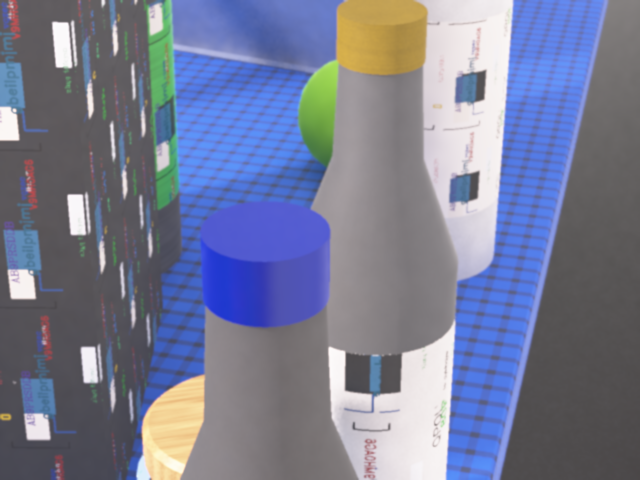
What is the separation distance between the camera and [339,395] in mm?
498

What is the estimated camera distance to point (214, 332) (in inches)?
12.73

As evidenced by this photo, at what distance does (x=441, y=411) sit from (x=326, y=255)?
211mm

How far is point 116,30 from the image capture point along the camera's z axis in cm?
56.6

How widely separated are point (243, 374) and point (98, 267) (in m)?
0.217

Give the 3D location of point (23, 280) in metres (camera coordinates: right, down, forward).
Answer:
(-0.110, 0.015, 0.515)

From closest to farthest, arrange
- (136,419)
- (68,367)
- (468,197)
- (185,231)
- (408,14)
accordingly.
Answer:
(408,14) < (68,367) < (136,419) < (468,197) < (185,231)

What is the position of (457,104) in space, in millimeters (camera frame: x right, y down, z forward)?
(71, -70, 714)

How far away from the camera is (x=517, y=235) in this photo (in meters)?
0.813

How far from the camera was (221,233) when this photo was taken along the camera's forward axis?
31.8cm

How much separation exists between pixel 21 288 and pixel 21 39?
0.322ft

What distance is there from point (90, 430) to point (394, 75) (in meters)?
0.196

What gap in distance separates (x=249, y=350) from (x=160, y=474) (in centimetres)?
13.4

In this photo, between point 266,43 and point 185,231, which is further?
point 266,43

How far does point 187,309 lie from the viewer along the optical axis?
0.736 m

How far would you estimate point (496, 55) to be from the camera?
71.4 cm

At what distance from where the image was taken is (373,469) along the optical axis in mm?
510

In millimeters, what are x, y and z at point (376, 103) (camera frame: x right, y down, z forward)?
(19, -45, 458)

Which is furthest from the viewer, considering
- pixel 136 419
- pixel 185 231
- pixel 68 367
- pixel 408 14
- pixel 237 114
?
pixel 237 114

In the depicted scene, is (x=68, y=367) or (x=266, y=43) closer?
(x=68, y=367)

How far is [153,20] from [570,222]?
71.17 inches

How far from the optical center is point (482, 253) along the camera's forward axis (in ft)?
2.522
